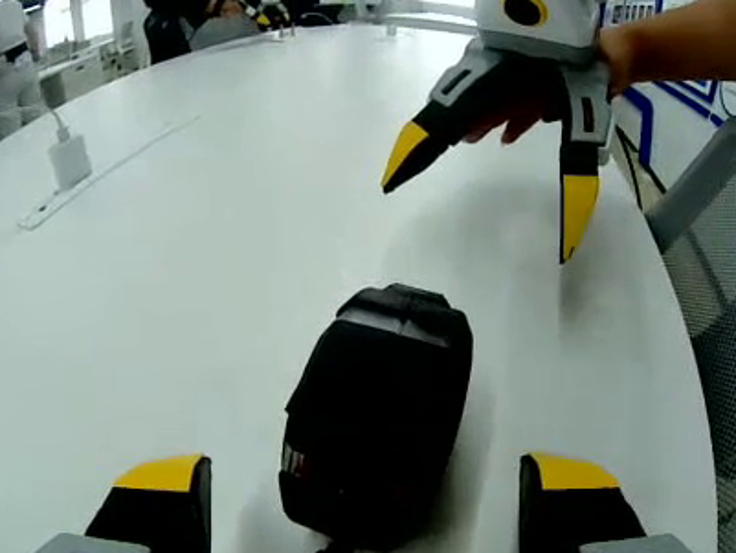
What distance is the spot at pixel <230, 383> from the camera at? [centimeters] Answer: 18.2 centimeters
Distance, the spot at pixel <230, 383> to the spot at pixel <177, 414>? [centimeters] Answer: 3.2 centimeters
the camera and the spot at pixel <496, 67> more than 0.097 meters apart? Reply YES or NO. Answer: YES
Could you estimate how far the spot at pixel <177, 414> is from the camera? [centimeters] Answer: 16.6 centimeters
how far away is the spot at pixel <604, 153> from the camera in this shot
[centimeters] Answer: 19.5 centimeters
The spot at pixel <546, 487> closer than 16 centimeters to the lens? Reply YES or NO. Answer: YES
